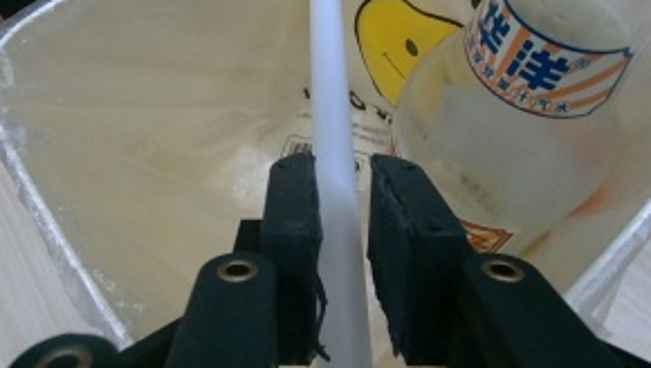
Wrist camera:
Taking 2 inches as the threshold, is the point at (643, 70) beyond it from the camera? True or false?
True.
Estimate the distance from the camera to the point at (3, 140). In inches, please. Reply in plain English.
Close to 4.8 inches.
Need depth of the point at (649, 245) from the camera. In inches, please. Reply in plain English.
About 10.1 inches.
How far into the scene is the point at (102, 140), counting from the camera? In inches, please. Reply in plain English.
It's about 6.9 inches away.
camera to the point at (616, 59) distance pls
In inches, please. Reply in plain English.
The camera is 3.8 inches from the point at (616, 59).
Tell me the distance from the camera to the point at (649, 221). In inches, please. Reply in plain English.
The point at (649, 221) sits about 4.4 inches away.
So is the point at (544, 227) further from the camera than 2.8 inches, would you say? True or false?
True.
Next, the distance between the point at (3, 140) and the point at (649, 245). In inches, please. Reply in plain English.
roughly 11.3 inches
